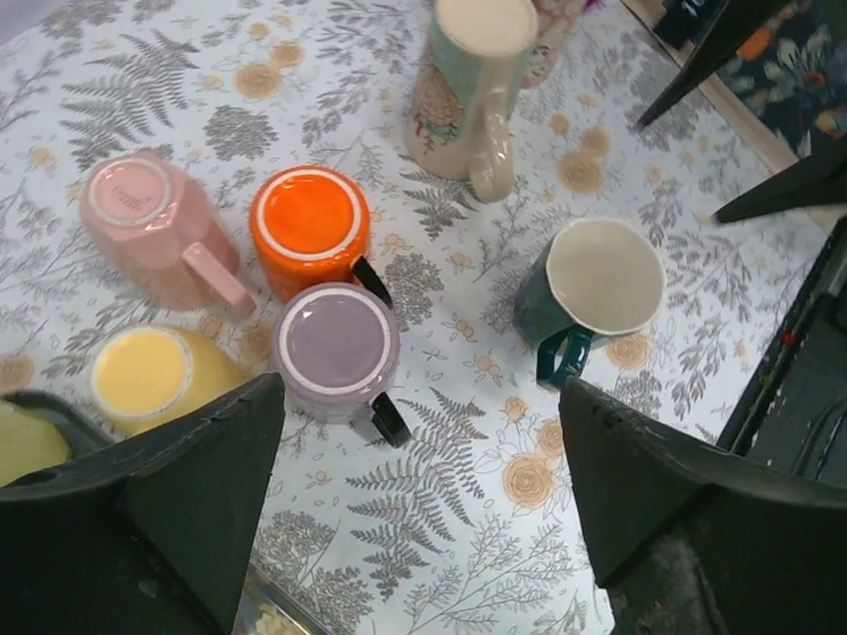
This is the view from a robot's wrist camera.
**Question:** Would a sideways shift to the camera's left take the gripper away from or toward the orange mug seen at [310, 214]?
**Answer:** toward

**Question:** If the orange mug seen at [310, 214] started tipping sideways toward the salmon-pink mug seen at [151, 218], which side of the orange mug seen at [310, 214], right or left as the camera sees it, would need a brace?
**Answer:** left

**Question:** Which answer, right or left, is the mistaken side of the gripper where the handle seen at [199, 257] sits in the camera view?
**Answer:** right

**Question:** If this photo were flipped vertically, top to bottom, would the salmon-pink mug seen at [151, 218] be on the right or left side of the dark teal mug seen at [592, 290]?
**Answer:** left

